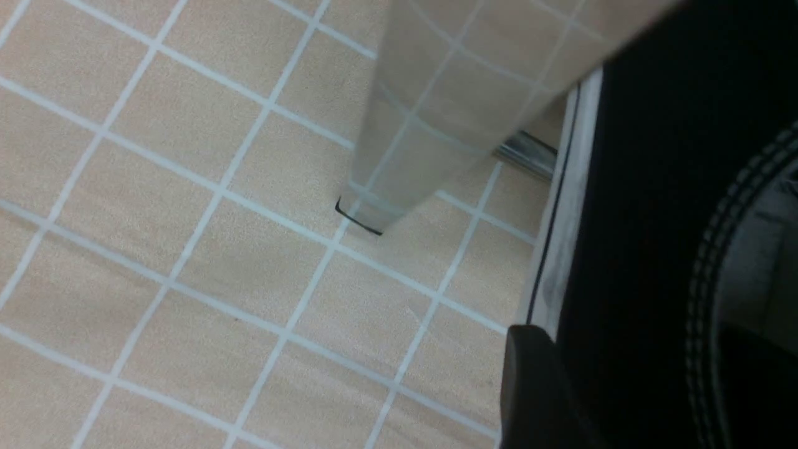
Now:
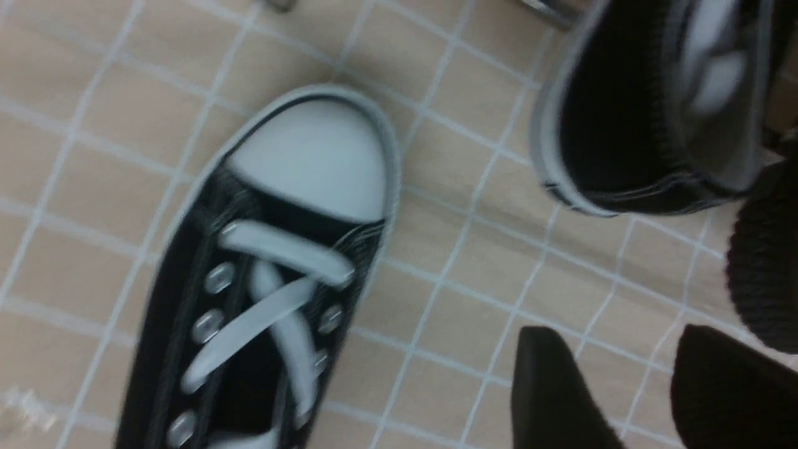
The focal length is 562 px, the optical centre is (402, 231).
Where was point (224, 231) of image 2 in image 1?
out of view
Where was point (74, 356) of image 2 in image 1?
out of view
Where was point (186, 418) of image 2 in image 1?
out of view
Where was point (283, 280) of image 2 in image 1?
out of view
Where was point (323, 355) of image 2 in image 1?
out of view
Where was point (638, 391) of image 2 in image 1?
out of view
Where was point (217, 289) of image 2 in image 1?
out of view
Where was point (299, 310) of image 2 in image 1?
out of view
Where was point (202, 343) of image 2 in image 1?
out of view
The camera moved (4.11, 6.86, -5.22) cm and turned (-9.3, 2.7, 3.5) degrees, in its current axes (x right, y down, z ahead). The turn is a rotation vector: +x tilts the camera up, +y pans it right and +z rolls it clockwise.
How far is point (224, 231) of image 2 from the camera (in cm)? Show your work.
Match in image 1: out of view, so can't triangulate
Depth ≈ 22.8 cm
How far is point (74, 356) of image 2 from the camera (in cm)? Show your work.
Match in image 1: out of view, so can't triangulate
Depth ≈ 26.6 cm
